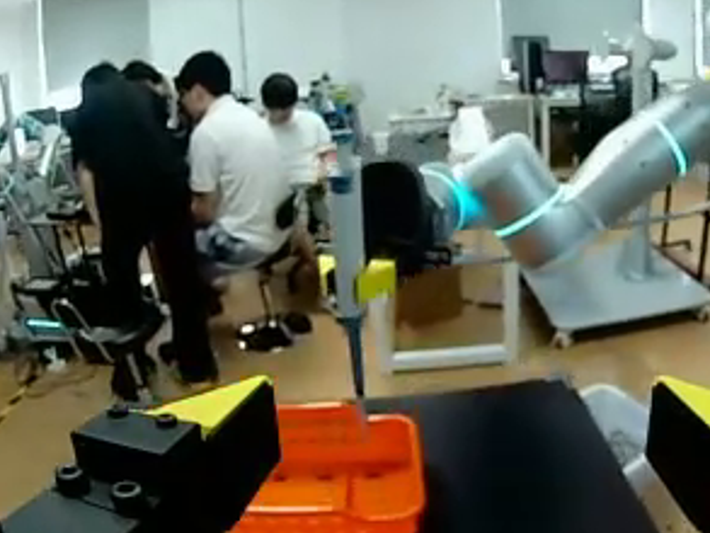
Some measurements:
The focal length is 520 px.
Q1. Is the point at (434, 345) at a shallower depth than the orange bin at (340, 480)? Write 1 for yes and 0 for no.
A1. 0

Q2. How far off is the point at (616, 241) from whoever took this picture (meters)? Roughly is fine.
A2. Somewhere near 2.95 m.

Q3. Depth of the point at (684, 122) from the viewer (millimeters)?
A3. 519 mm from the camera.

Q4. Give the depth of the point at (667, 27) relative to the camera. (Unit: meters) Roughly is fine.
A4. About 4.53 m from the camera.

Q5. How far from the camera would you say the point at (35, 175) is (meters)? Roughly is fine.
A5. 2.58 m, roughly.

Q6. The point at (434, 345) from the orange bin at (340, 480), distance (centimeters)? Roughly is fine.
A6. My estimate is 169 cm.

